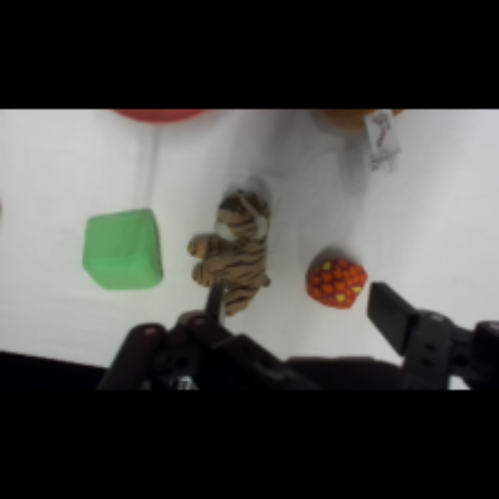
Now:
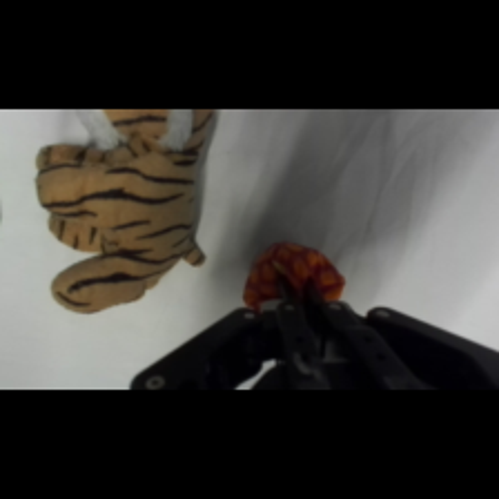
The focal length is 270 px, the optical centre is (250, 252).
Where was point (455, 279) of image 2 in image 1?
[418, 272]
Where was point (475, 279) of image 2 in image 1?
[430, 271]
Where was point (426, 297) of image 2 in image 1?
[403, 285]
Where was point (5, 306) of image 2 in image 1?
[165, 322]
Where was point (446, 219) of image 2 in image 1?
[403, 240]
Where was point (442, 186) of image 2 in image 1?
[396, 224]
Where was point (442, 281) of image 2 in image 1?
[410, 275]
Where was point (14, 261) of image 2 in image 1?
[170, 297]
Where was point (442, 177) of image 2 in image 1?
[394, 219]
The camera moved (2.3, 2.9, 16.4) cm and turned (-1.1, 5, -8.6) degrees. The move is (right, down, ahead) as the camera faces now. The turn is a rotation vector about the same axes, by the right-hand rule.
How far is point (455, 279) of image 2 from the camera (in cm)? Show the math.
In image 1: (418, 272)
Lens distortion: small
Corrected for the turn = (418, 272) rotated by (1.1, -5, 8.6) degrees = (383, 288)
Shift in x = 383 - 455 = -72 px
Pixels from centre = 383 - 250 = 133 px
Depth = (focal length * move right - pixels from centre * move ahead) / shift = (270 * 2.3 - 133 * 16.4) / (-72) = (621 - 2181.2) / (-72) = -1560.2 / (-72) = 21.7 cm
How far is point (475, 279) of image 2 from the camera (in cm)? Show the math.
In image 1: (430, 271)
Lens distortion: small
Corrected for the turn = (430, 271) rotated by (1.1, -5, 8.6) degrees = (393, 289)
Shift in x = 393 - 475 = -82 px
Pixels from centre = 393 - 250 = 143 px
Depth = (focal length * move right - pixels from centre * move ahead) / shift = (270 * 2.3 - 143 * 16.4) / (-82) = (621 - 2345.2) / (-82) = -1724.2 / (-82) = 21.0 cm
